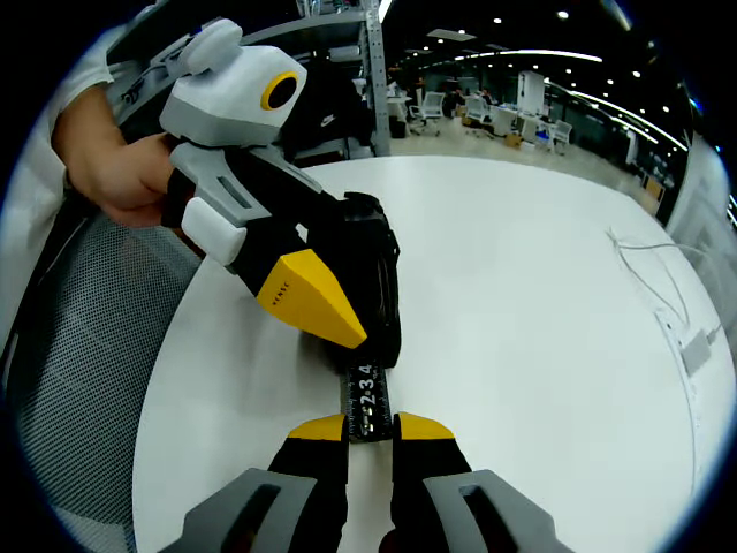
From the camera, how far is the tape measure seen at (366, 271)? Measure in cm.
About 12.8 cm.
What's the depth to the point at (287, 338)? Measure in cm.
About 17.1 cm.
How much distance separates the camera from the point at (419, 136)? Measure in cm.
About 291.3 cm.
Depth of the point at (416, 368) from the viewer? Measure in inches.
About 5.9 in.
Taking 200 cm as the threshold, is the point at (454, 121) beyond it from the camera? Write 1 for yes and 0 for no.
1
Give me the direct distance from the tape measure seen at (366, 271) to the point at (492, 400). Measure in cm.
About 11.1 cm.
